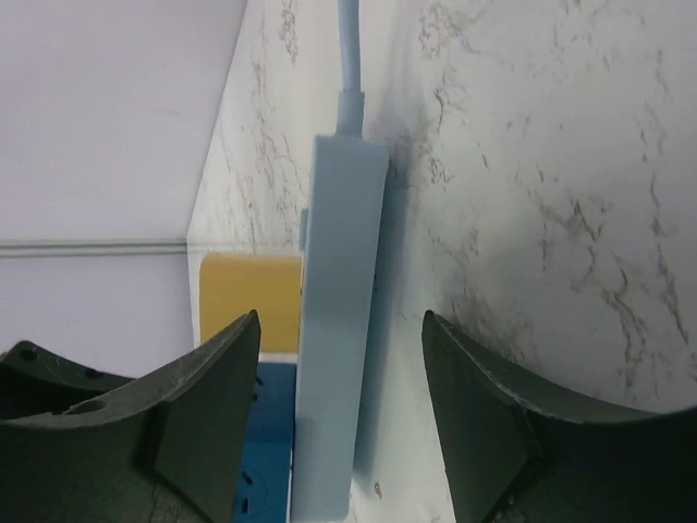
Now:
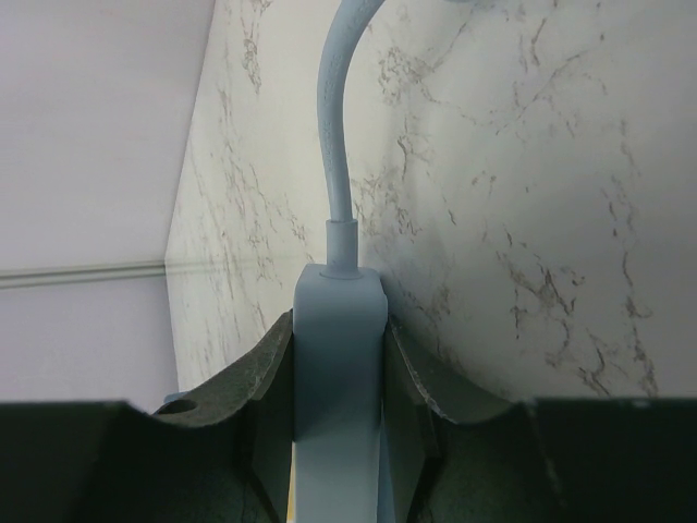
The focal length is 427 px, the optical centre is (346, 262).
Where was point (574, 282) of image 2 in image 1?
[602, 209]
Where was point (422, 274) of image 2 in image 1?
[452, 219]
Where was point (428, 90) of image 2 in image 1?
[468, 42]
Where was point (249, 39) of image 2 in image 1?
[288, 10]
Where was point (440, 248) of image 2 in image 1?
[472, 193]
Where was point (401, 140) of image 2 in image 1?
[438, 92]
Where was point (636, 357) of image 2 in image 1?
[659, 273]
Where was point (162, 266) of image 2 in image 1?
[184, 244]
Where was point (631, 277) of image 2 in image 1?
[658, 198]
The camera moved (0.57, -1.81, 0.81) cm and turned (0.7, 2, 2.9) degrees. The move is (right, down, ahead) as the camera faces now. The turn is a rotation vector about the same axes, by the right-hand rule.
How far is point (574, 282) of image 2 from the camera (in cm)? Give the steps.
Match in image 1: (602, 209)
Lens distortion: small
Corrected for the turn = (602, 209) rotated by (-0.7, -2, -2.9) degrees = (579, 203)
Shift in y = 203 − 282 = -79 px
Pixels from centre = 203 − 262 = -59 px
Depth = (focal length × move down − pixels from centre × move ahead) ÷ shift = (427 × (-1.81) − (-59) × 0.81) ÷ (-79) = (-772.87 − (-47.79)) ÷ (-79) = -725.08 ÷ (-79) = 9.2 cm
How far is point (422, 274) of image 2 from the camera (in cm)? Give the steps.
Match in image 1: (452, 219)
Lens distortion: small
Corrected for the turn = (452, 219) rotated by (-0.7, -2, -2.9) degrees = (434, 220)
Shift in y = 220 − 274 = -54 px
Pixels from centre = 220 − 262 = -42 px
Depth = (focal length × move down − pixels from centre × move ahead) ÷ shift = (427 × (-1.81) − (-42) × 0.81) ÷ (-54) = (-772.87 − (-34.02)) ÷ (-54) = -738.85 ÷ (-54) = 13.7 cm
